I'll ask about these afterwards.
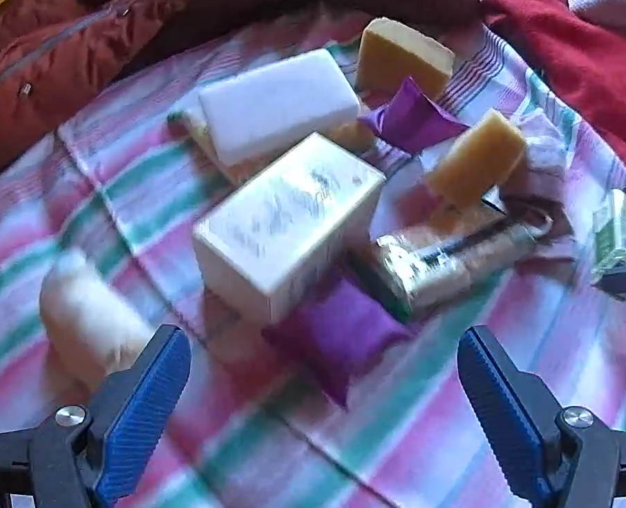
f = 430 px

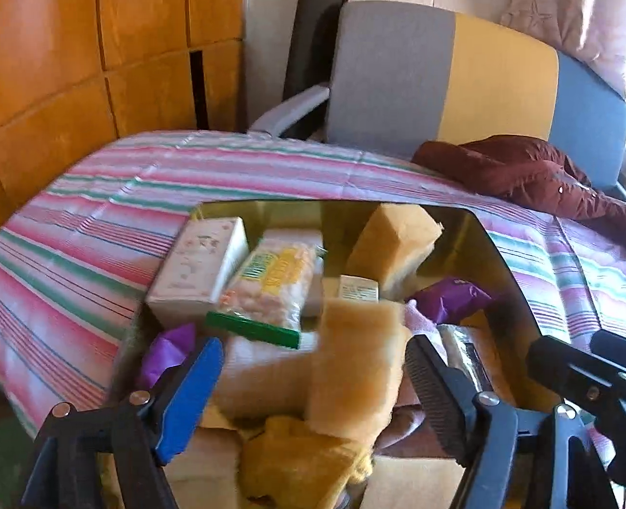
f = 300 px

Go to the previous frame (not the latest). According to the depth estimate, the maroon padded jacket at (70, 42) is 0.28 meters from the camera.
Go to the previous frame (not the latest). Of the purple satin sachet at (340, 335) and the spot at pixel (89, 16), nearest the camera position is the purple satin sachet at (340, 335).
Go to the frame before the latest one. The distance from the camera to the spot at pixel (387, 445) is 0.20 meters.
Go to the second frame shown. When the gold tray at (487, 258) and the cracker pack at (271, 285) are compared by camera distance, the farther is the gold tray.
